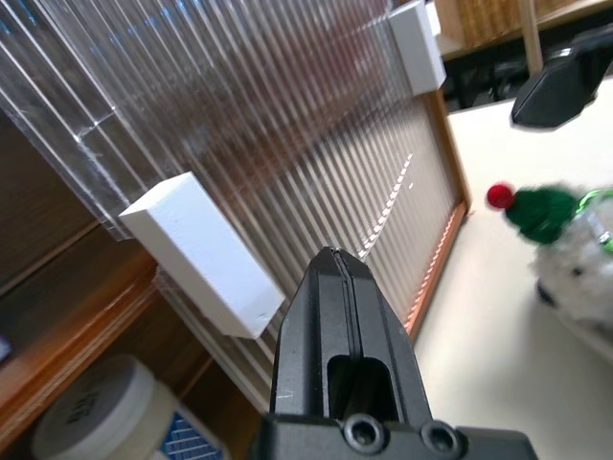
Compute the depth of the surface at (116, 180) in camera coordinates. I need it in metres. Roughly 0.107 metres from the viewpoint.
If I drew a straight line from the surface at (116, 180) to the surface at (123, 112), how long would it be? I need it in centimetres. Estimated: 2.1 centimetres.
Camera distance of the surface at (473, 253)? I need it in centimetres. Maybe 31.7 centimetres.
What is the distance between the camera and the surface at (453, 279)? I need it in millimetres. The depth is 303 millimetres.
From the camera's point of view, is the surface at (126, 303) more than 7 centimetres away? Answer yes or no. Yes
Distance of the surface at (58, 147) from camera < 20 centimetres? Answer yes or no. Yes
